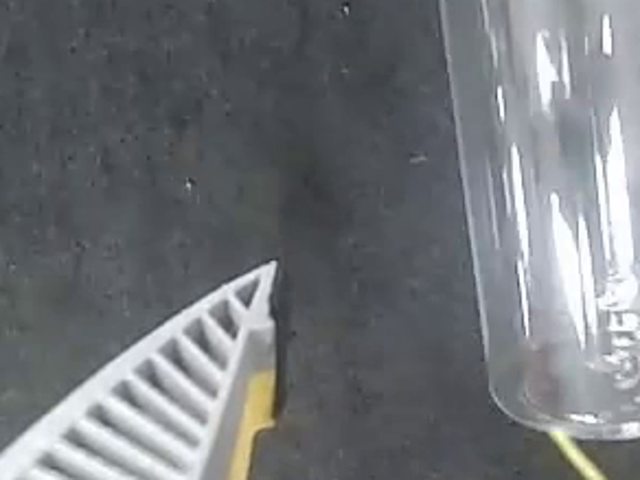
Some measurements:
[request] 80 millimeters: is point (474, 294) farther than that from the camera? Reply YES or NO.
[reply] YES
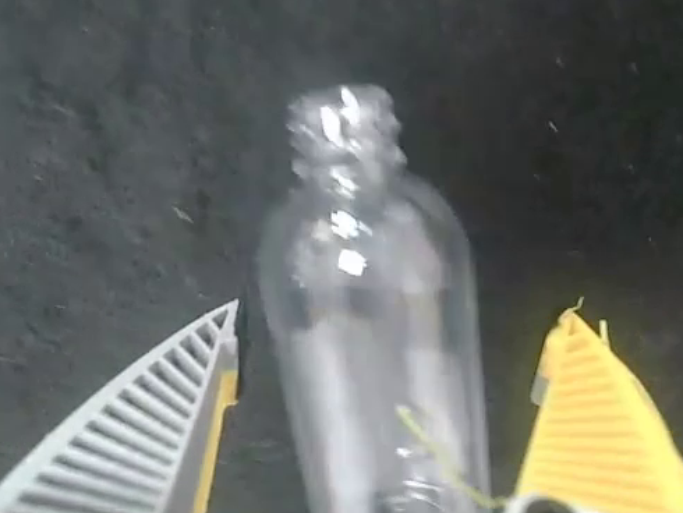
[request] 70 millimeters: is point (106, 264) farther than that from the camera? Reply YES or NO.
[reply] YES
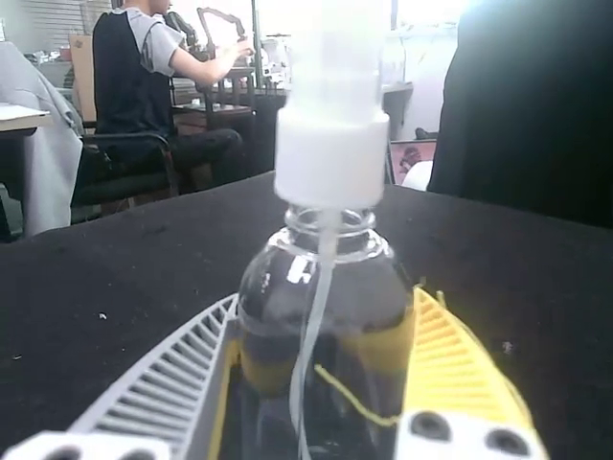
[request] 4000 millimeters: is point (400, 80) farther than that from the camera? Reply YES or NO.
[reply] NO
